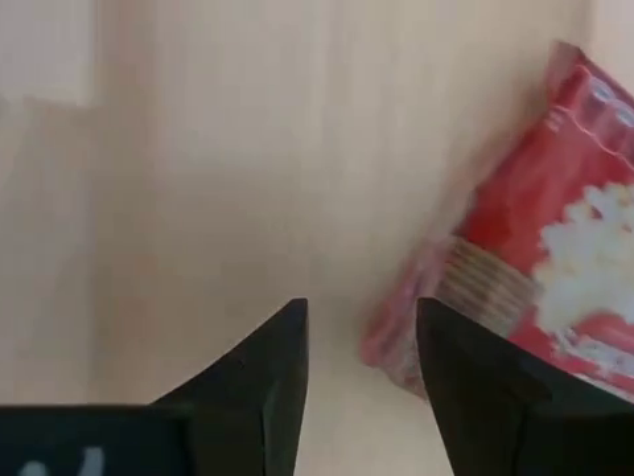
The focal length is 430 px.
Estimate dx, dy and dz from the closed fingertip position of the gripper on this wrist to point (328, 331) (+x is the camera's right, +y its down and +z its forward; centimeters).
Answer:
(-1.0, 0.6, 0.7)

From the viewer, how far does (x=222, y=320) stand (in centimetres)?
11.1

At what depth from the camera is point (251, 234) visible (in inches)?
4.37

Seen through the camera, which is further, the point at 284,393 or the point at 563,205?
the point at 563,205

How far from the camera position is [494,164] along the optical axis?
121mm

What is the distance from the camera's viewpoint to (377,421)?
12.0cm

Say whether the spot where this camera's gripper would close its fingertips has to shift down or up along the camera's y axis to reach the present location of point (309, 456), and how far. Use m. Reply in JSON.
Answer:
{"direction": "down", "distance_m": 0.041}

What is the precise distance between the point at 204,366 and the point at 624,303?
12.1 centimetres

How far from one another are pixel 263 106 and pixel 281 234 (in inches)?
1.31

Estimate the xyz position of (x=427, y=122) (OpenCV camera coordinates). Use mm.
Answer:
(31, -32, 117)

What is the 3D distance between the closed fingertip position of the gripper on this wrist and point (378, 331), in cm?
1.2

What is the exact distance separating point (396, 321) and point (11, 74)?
0.370 feet

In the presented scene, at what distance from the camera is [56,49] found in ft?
0.330

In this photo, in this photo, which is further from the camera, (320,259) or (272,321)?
(320,259)

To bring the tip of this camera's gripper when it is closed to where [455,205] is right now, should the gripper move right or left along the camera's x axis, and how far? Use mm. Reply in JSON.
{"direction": "right", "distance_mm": 26}

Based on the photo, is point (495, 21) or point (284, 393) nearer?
point (284, 393)

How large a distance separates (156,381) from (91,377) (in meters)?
0.015

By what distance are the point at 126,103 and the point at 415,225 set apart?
0.264ft

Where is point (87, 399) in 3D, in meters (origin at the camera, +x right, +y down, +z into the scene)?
(-0.057, 0.040, 0.106)

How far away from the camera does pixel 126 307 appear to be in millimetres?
106

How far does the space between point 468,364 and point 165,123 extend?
8.7 cm

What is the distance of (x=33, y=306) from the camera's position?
103 millimetres

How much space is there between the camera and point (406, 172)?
0.384 feet

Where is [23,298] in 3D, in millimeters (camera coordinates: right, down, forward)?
(-70, 14, 102)

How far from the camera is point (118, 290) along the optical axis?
0.106 meters
